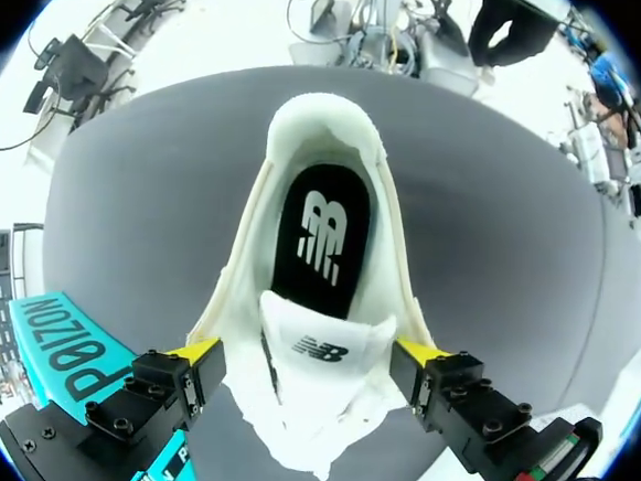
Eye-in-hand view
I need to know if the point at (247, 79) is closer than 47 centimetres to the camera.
yep
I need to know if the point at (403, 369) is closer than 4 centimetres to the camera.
nope
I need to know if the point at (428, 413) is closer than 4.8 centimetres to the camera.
nope
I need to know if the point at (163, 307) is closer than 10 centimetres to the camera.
nope
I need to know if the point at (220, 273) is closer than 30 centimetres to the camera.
yep
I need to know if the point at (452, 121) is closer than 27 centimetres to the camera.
yep
